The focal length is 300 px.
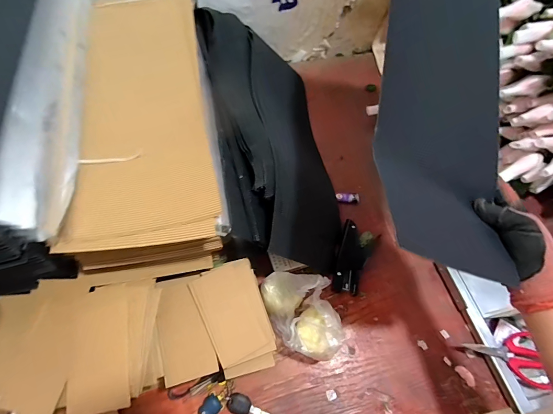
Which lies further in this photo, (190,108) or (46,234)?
(190,108)

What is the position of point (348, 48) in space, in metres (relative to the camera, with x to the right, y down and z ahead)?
(0.214, -0.487, 0.955)

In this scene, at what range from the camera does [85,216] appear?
39.0 cm

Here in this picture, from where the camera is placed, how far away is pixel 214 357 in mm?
454

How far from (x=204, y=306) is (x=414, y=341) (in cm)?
39.2

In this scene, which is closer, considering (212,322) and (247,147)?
(212,322)

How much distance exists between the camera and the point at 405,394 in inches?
21.14

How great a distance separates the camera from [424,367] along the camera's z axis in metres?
0.556

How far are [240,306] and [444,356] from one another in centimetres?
38.4

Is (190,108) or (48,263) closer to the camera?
(48,263)

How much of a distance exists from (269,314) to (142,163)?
0.338 metres

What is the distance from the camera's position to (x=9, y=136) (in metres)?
0.371

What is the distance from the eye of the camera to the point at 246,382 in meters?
0.521

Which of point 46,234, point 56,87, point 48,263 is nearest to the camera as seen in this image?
point 46,234

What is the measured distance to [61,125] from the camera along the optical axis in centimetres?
43.2

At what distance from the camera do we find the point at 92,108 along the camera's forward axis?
487mm

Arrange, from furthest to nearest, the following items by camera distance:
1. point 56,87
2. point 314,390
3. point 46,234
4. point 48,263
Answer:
point 314,390, point 56,87, point 48,263, point 46,234

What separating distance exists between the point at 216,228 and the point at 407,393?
441 mm

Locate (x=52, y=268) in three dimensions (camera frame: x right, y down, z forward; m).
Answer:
(-0.328, 0.089, 0.416)

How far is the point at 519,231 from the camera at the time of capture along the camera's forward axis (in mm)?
372

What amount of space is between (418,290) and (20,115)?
732 millimetres

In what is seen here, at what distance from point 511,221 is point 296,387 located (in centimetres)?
40.9

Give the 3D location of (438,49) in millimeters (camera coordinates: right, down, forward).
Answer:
(258, -254, 511)
